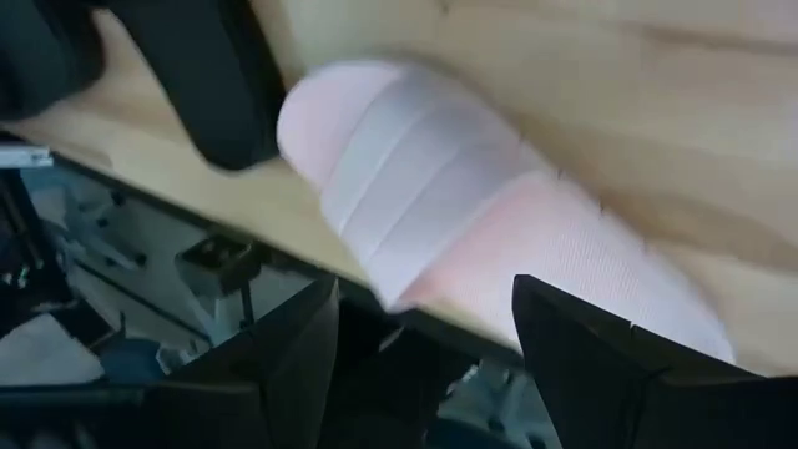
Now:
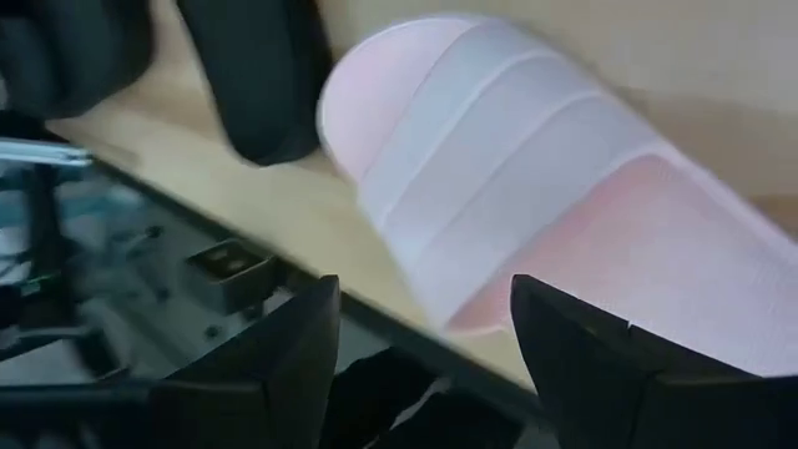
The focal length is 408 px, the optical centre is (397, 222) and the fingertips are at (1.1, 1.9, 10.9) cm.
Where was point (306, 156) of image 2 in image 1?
[268, 160]
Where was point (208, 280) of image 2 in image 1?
[202, 270]
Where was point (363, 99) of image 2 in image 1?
[315, 123]
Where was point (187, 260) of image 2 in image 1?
[182, 255]
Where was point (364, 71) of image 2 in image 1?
[313, 102]
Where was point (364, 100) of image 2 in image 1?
[316, 124]
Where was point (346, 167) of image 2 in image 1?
[308, 176]
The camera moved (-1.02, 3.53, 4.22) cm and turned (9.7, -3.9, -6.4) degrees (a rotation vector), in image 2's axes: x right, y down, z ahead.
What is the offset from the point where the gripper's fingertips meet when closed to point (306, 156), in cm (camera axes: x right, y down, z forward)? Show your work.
Same point in image 1: (268, 160)
Lens distortion: small
With the camera's turn undone = (268, 160) rotated by (-9.7, 3.9, 6.4) degrees = (303, 218)
Shift in y = 218 − 156 = 62 px
Pixels from centre = 218 − 222 = -4 px
Depth = (focal length × move down − pixels from centre × move ahead) ÷ shift = (408 × 3.53 − (-4) × 4.22) ÷ 62 = (1440.24 − (-16.88)) ÷ 62 = 1457.12 ÷ 62 = 23.5 cm
Right of the camera = (x − centre x) × depth ÷ focal length = (306 − 397) × 23.5 ÷ 408 = -5.2 cm
Down from the camera = (y − centre y) × depth ÷ focal length = (156 − 222) × 23.5 ÷ 408 = -3.8 cm
From the fingertips = (right, down, depth) − fingertips = (-5.2, -3.8, 23.5) − (1.1, 1.9, 10.9) = (-6.3, -5.7, 12.6) cm
Between the fingers? no
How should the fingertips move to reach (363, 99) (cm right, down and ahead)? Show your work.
Same point in image 1: (315, 123)
Lens distortion: small
With the camera's turn undone = (315, 123) rotated by (-9.7, 3.9, 6.4) degrees = (353, 188)
Shift in y = 188 − 99 = 89 px
Pixels from centre = 188 − 222 = -34 px
Depth = (focal length × move down − pixels from centre × move ahead) ÷ shift = (408 × 3.53 − (-34) × 4.22) ÷ 89 = (1440.24 − (-143.48)) ÷ 89 = 1583.72 ÷ 89 = 17.8 cm
Right of the camera = (x − centre x) × depth ÷ focal length = (363 − 397) × 17.8 ÷ 408 = -1.5 cm
Down from the camera = (y − centre y) × depth ÷ focal length = (99 − 222) × 17.8 ÷ 408 = -5.4 cm
From the fingertips = (right, down, depth) − fingertips = (-1.5, -5.4, 17.8) − (1.1, 1.9, 10.9) = (-2.6, -7.3, 6.9) cm
Between the fingers? no
